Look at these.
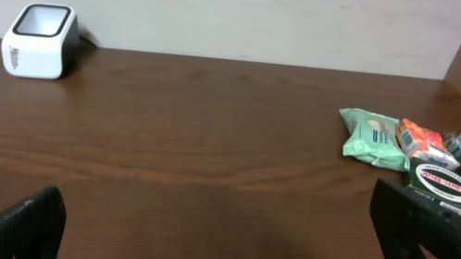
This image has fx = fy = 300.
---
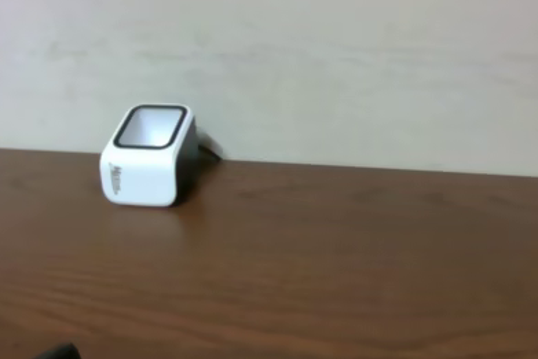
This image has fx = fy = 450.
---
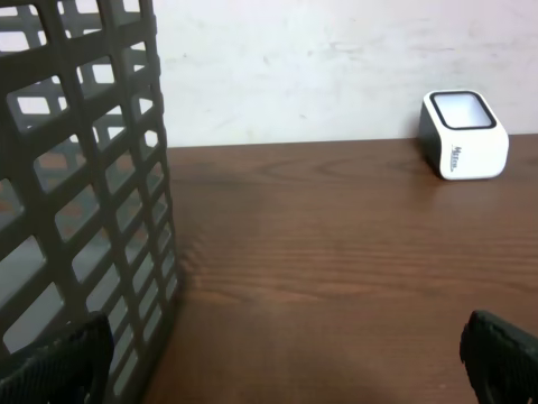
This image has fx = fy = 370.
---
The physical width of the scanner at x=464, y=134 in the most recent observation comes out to thirteen centimetres.
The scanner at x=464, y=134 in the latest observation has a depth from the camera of forty-six centimetres.
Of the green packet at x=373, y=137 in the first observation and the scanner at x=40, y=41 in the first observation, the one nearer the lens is the green packet.
